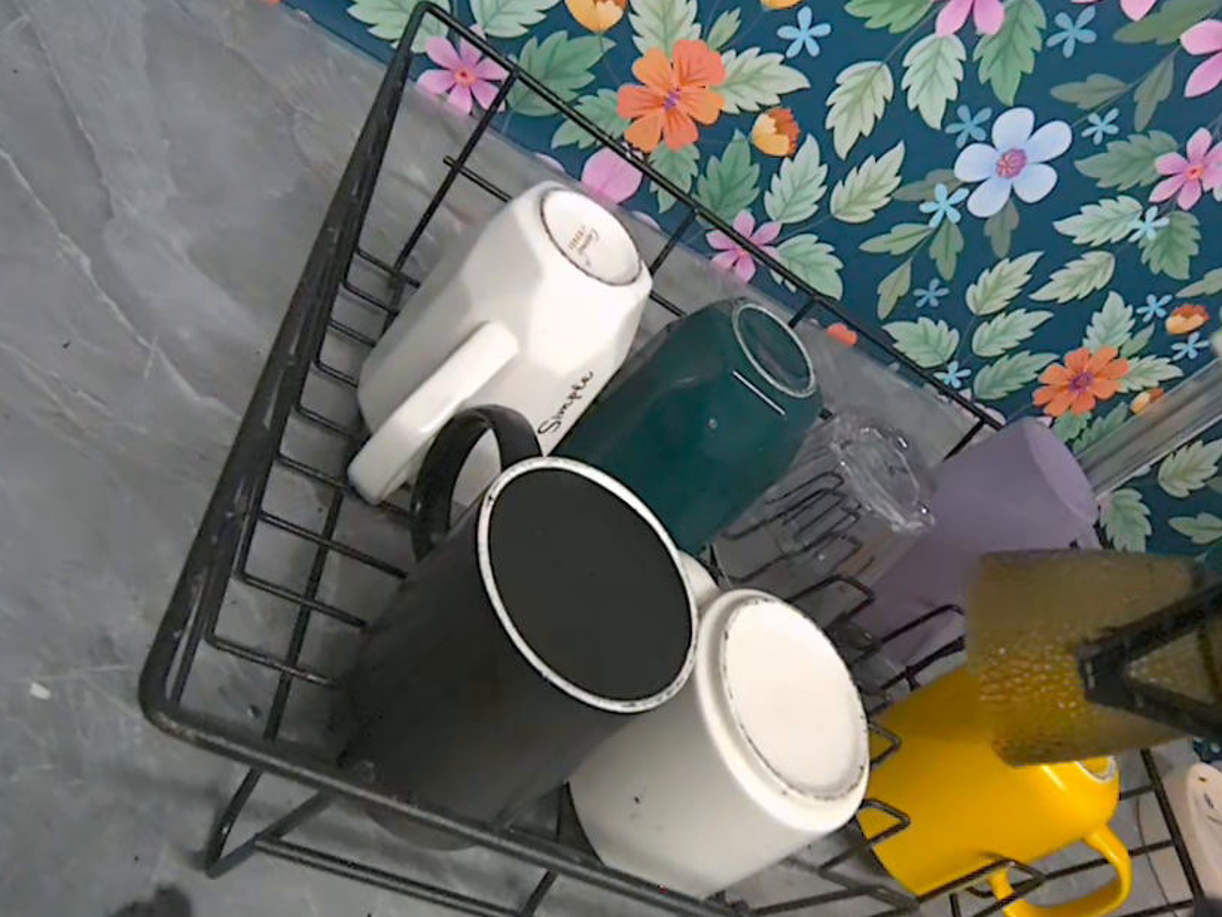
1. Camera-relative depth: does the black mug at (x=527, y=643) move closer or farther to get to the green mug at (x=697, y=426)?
farther
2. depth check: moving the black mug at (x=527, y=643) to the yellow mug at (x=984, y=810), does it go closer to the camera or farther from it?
farther
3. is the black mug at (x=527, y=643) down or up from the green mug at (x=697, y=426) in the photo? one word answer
down
